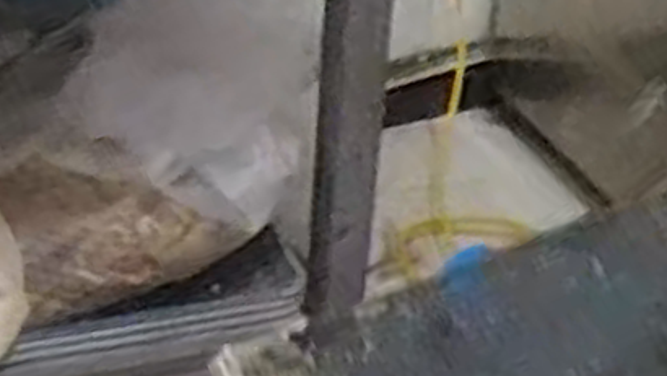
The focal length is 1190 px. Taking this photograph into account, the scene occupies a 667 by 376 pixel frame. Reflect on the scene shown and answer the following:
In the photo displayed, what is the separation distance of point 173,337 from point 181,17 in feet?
0.721

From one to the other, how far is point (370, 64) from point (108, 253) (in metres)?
0.225

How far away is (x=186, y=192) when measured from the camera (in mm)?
806

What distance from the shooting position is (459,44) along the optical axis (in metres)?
1.634

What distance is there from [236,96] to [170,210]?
0.298ft

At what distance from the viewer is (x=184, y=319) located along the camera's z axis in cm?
82.0

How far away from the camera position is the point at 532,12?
5.451 feet

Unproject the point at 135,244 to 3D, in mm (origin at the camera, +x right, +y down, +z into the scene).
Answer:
(-136, 39, 812)

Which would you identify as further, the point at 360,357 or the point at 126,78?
the point at 126,78

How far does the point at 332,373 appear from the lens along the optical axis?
0.899 feet

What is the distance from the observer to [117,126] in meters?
0.792

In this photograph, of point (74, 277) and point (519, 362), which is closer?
point (519, 362)

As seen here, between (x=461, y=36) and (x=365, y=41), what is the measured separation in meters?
0.816

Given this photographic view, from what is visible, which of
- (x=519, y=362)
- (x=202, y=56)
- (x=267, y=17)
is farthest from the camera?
(x=267, y=17)

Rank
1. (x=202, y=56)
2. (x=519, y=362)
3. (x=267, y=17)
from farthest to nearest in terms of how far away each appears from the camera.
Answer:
(x=267, y=17) → (x=202, y=56) → (x=519, y=362)

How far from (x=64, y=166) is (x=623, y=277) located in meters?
0.558

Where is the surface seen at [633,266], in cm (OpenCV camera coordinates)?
(7.3, 1.9, 29.6)

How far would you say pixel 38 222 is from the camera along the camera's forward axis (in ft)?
2.589

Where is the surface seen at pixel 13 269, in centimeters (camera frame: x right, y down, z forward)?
(-20.5, 5.2, 75.4)

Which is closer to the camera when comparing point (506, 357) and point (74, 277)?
point (506, 357)

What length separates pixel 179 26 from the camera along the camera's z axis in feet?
2.583

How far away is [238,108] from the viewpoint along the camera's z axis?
2.608 feet

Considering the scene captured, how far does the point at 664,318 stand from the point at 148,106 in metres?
0.549
